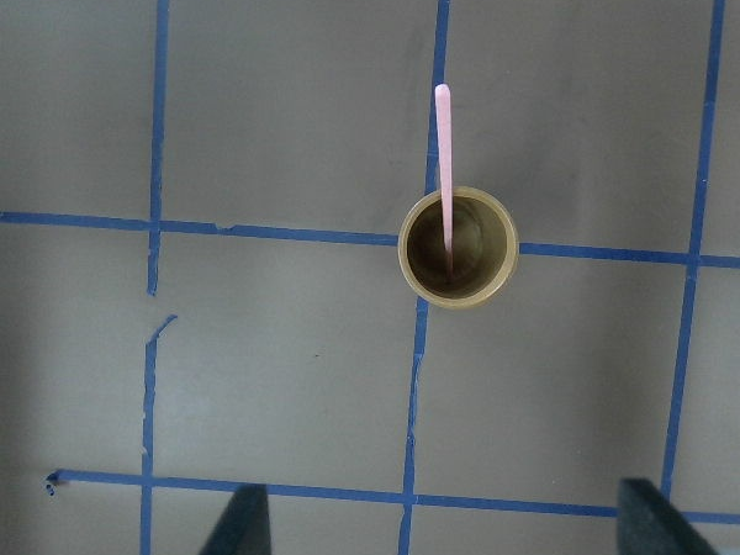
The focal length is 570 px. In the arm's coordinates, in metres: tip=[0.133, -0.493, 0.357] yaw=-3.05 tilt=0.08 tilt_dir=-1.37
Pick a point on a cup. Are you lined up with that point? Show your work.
Cup: pixel (497, 263)
Going straight down, the gripper lands at: (416, 339)
Offset right in the image ≈ 0.058 m
Offset up in the image ≈ 0.066 m
Image right, in the arm's axes = (cos(yaw), sin(yaw)) = (cos(-3.05), sin(-3.05)) = (-0.996, -0.091)
Image up, in the arm's axes = (-sin(yaw), cos(yaw)) = (0.091, -0.996)
Move = offset right * image right + offset up * image up = 0.058 * (-0.996, -0.091) + 0.066 * (0.091, -0.996) = (-0.052, -0.071) m
Target = tip + move = (0.133, -0.493) + (-0.052, -0.071) = (0.081, -0.564) m
Length of the move = sqrt((-0.052)^2 + (-0.071)^2) = 0.088 m
Lined up (within 0.02 m)? 0.088 >= 0.02, so no
